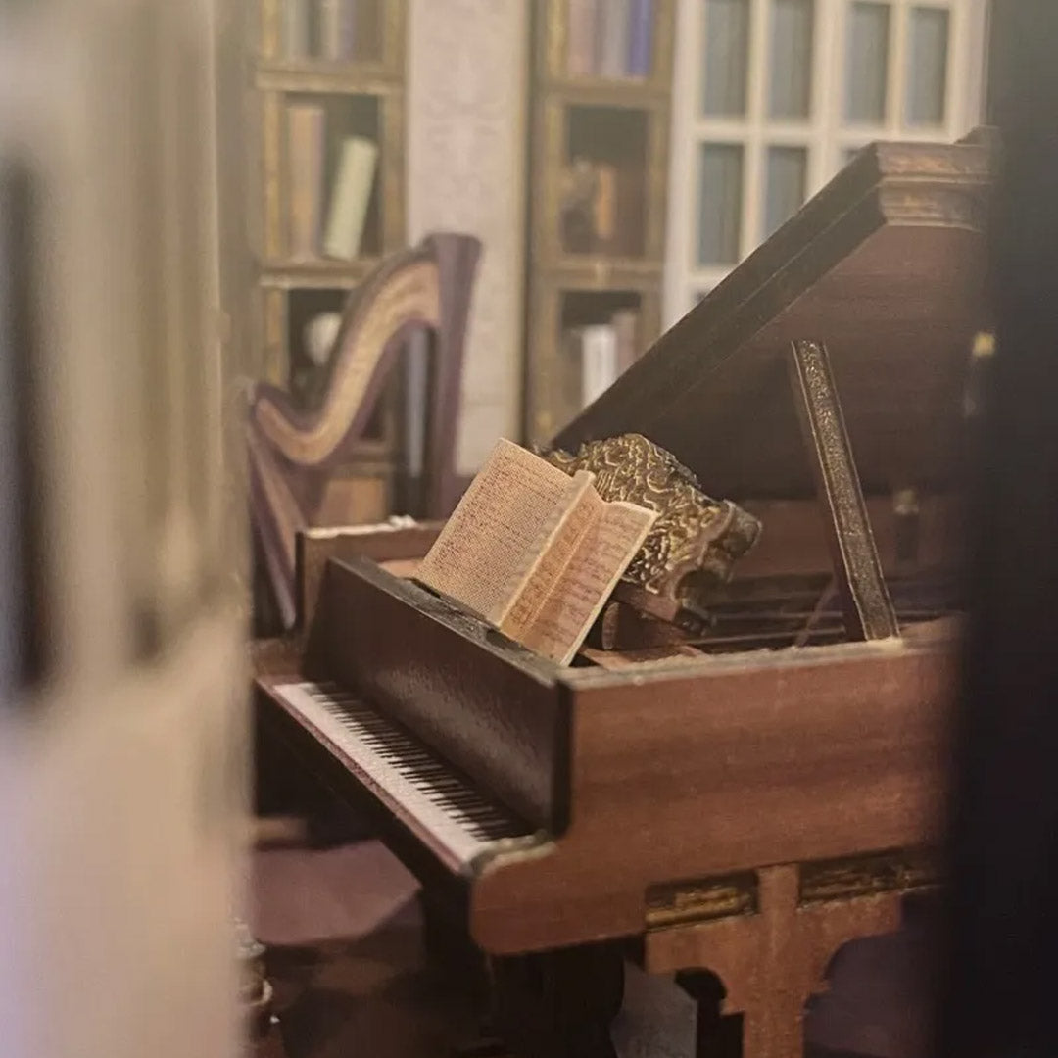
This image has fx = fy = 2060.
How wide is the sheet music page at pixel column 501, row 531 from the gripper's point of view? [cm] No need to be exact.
~1 cm.
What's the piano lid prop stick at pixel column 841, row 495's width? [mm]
~5 mm.
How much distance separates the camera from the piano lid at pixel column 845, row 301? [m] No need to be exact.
~0.22 m.
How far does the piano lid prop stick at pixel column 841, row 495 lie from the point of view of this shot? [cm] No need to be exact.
~23 cm.
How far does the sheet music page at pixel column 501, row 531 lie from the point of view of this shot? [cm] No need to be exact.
~24 cm.
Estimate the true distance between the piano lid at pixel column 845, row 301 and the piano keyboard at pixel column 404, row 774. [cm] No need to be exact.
~7 cm.
